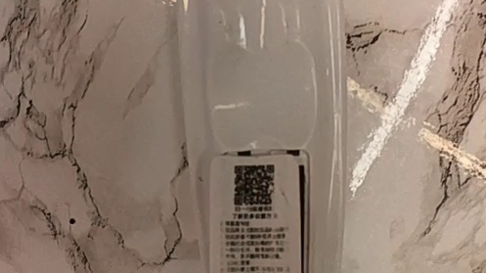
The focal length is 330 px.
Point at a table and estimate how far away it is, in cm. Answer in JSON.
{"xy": [51, 129], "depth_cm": 11.8}
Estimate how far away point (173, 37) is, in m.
0.11
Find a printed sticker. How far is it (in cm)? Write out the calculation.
Pixel: (258, 256)
Endpoints: (209, 253), (302, 253)
Span in pixels = 302 - 209 = 93 px
Physical span: about 2.4 cm
Depth = focal length * physical span / span in pixels = 330 * 2.4 / 93 = 8.5 cm
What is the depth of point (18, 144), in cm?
12.2
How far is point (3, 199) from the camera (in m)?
0.13
